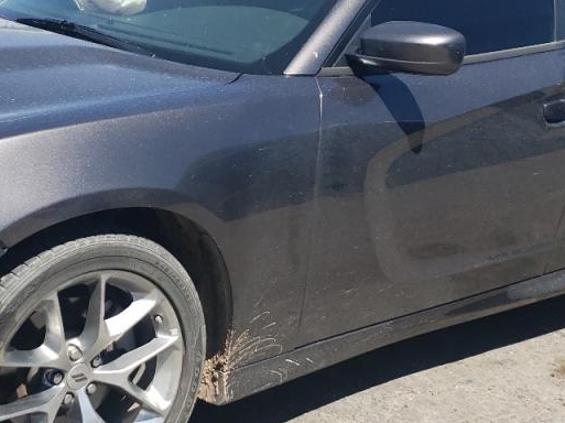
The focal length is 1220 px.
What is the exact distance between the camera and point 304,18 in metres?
3.75

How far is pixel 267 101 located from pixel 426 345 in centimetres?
171

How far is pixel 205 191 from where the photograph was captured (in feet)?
10.7

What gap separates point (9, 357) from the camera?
9.87 feet

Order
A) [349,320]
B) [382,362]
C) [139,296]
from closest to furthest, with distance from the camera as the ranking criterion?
[139,296]
[349,320]
[382,362]

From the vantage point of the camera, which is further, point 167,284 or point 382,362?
point 382,362

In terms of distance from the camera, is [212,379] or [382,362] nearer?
[212,379]

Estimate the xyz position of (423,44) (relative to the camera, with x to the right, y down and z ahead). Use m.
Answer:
(0.40, -0.48, 3.56)

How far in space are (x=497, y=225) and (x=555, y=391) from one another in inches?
29.5

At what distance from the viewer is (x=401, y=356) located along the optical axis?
469 cm

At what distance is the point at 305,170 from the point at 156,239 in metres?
0.48

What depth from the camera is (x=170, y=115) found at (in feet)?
10.7

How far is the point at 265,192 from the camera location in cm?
342

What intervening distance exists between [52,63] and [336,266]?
1.03m

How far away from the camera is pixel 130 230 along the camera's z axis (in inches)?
128

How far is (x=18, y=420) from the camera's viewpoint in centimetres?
311

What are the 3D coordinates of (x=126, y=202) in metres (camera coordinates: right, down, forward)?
(-0.40, -0.02, 3.09)

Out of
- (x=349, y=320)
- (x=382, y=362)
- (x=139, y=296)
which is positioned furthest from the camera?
(x=382, y=362)

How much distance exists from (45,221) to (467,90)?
163 cm

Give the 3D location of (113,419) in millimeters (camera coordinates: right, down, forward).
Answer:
(-475, 585, 3393)

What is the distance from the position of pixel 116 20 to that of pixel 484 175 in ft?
4.28

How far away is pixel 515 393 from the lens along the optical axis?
446cm
